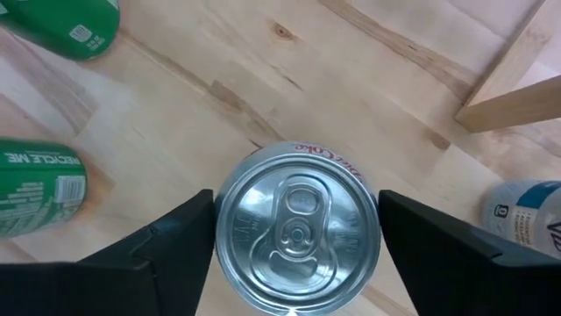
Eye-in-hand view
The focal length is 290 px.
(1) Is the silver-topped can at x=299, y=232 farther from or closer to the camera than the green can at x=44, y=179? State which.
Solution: closer
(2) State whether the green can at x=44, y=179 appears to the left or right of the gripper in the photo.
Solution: left
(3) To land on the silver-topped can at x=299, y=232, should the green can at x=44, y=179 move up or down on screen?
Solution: down
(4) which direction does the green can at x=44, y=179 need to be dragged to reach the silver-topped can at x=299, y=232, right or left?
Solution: right
